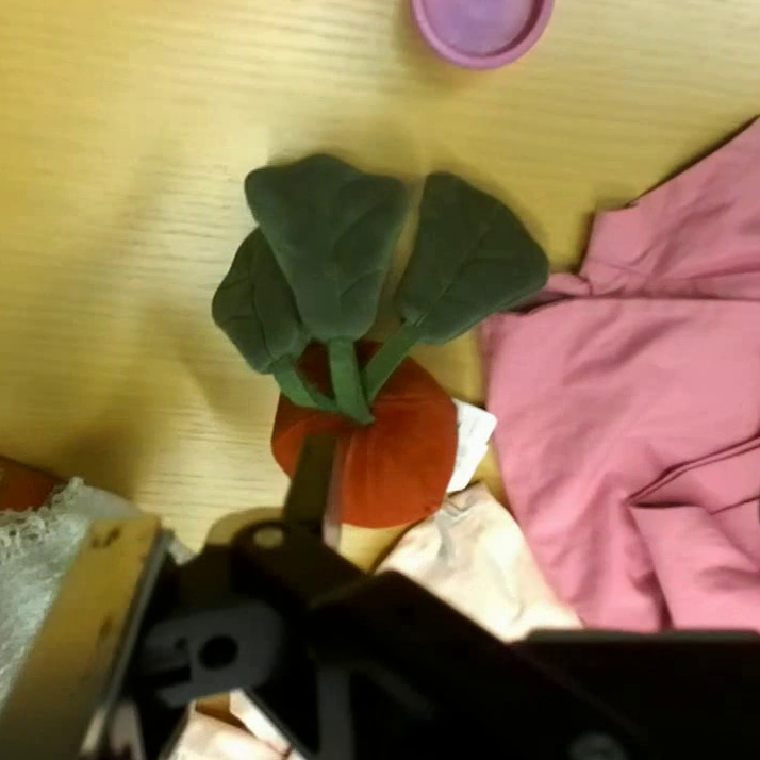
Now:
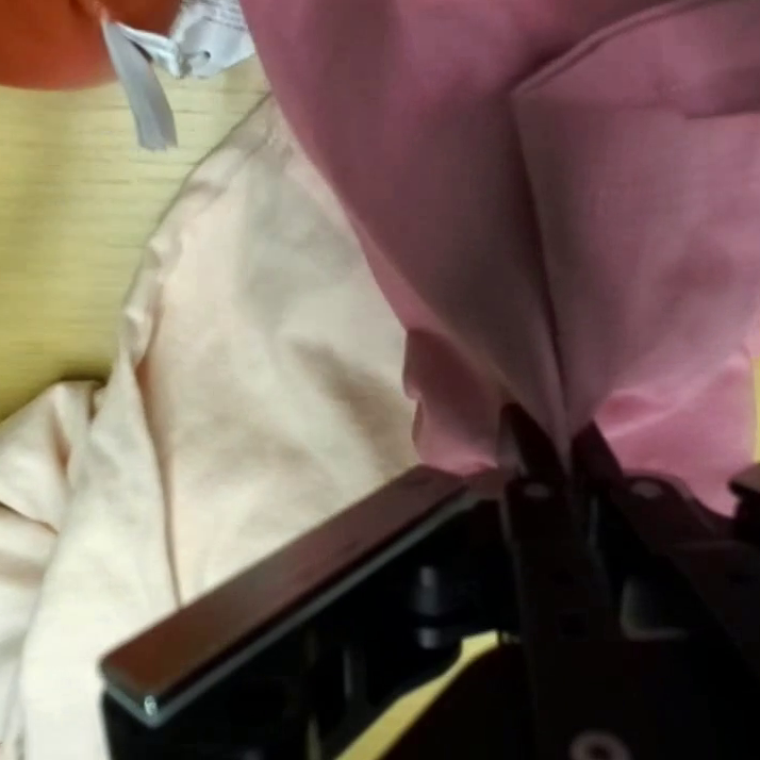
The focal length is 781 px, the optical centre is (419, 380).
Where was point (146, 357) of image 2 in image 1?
hidden
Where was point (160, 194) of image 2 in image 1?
[377, 546]
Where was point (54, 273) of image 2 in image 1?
hidden
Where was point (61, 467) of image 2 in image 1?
hidden
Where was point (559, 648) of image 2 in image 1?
on the gripper
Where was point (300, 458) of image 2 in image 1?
hidden
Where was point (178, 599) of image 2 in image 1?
out of view
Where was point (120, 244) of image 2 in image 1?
hidden
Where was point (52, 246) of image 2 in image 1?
hidden
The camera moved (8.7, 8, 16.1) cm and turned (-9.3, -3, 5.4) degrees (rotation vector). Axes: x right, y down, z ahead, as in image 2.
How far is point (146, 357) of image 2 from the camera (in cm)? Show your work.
Match in image 1: hidden, so can't triangulate
Depth ~ 24.8 cm
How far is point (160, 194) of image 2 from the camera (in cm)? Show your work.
Match in image 1: (377, 546)
Lens distortion: small
With the camera's turn undone = (377, 546) rotated by (9.3, 3, -5.4) degrees = (428, 418)
Disparity in x = 428 - 160 = 268 px
Pixels from centre = 428 - 419 = 9 px
Depth = (focal length * move right - pixels from centre * move ahead) / disparity = (781 * 8.7 - 9 * 16.1) / 268 = (6794.7 - 144.9) / 268 = 6649.8 / 268 = 24.8 cm
